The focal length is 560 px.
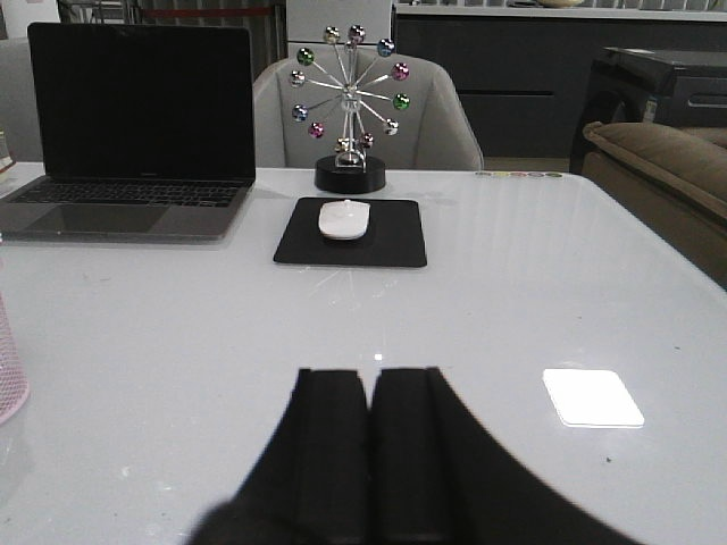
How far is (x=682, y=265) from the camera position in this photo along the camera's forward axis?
0.60 metres

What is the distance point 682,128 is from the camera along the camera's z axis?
5.321 feet

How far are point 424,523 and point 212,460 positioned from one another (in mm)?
295

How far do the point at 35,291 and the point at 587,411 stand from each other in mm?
481

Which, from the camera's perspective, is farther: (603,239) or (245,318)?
(603,239)

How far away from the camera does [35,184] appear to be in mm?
763

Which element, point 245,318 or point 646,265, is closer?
point 245,318

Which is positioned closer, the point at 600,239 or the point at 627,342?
the point at 627,342

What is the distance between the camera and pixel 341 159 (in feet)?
2.63

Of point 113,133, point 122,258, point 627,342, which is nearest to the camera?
point 627,342

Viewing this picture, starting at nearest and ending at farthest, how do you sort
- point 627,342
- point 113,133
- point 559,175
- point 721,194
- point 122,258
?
point 627,342 < point 122,258 < point 113,133 < point 559,175 < point 721,194

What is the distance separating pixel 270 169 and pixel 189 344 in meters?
0.48

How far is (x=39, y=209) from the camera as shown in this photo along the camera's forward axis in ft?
2.23

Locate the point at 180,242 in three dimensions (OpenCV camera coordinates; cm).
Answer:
(-20.0, -1.9, 62.4)

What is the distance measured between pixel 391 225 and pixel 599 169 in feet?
3.58

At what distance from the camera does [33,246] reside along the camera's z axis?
60.6 cm

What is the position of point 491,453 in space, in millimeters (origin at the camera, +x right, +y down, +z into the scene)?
(20, 29, 85)

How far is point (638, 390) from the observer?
1.340 feet

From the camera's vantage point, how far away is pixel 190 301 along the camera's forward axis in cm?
51.0

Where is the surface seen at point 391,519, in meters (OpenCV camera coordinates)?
(0.004, 0.036, 0.077)

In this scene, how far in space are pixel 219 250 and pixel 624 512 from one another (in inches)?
17.54

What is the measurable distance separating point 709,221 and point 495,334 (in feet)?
2.90

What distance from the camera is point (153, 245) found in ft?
2.02
